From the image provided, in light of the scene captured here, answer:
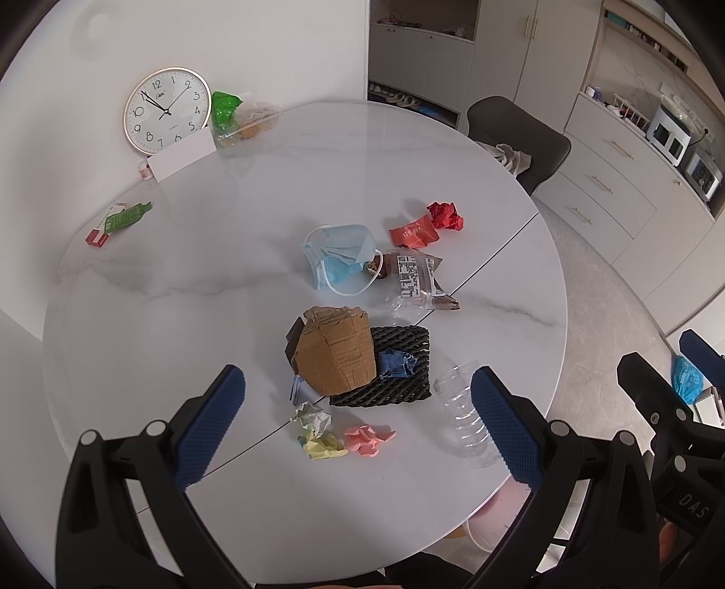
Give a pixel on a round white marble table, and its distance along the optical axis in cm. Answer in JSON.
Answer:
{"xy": [190, 281], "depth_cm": 40.9}

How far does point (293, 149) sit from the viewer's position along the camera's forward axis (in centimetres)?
61.2

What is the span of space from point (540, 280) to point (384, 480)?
40.6 cm

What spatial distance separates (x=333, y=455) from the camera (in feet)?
0.91

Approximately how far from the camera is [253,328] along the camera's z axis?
36.9 centimetres

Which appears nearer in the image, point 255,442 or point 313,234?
point 255,442

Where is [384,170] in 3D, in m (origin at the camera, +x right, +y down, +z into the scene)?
(0.058, -0.270, 0.561)

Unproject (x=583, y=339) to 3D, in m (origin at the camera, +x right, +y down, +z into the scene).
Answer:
(1.233, 0.240, 1.140)

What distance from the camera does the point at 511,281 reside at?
1.358ft

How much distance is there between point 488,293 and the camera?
0.40m

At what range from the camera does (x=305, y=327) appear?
0.976ft

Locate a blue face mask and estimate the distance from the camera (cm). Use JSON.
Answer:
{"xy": [342, 258], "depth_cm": 33.1}

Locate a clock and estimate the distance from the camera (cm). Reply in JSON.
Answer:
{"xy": [166, 109], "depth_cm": 48.2}

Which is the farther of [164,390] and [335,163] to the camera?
[335,163]

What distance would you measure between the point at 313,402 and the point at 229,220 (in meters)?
0.37

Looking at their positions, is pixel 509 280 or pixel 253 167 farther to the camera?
pixel 253 167

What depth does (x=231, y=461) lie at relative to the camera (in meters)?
0.27

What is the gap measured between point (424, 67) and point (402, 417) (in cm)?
246.1

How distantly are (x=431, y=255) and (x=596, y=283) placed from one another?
5.561ft

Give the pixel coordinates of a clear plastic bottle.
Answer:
(461, 419)

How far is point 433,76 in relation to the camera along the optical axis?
5.478 ft
